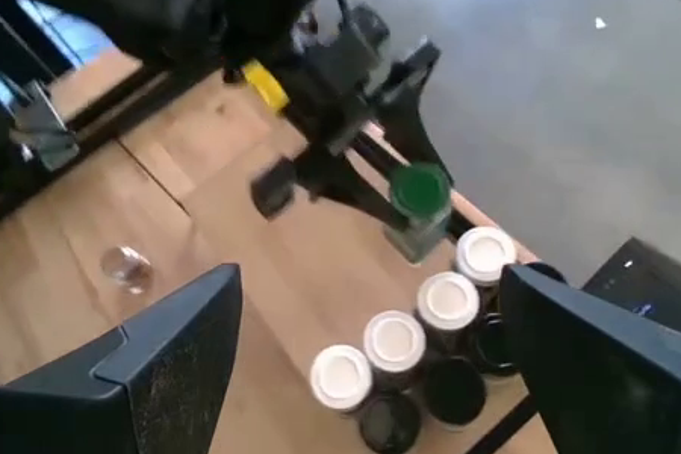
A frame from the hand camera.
> how far till the fingertips are even with the white-lidded jar seen at (339, 365)
In cm, please.
about 19.8 cm
> how far till the fingertips are even with the white lid seen at (394, 329)
In cm, please.
about 21.2 cm
> how far till the fingertips are even with the green-lidded jar seen at (419, 192)
In cm, please.
about 24.4 cm
> quick check: the green-lidded jar seen at (419, 192) left or right of the tool tip
right
> What is the lateral distance, with direction, from the gripper tips to the white lid seen at (394, 329) in cm?
3.9 cm right
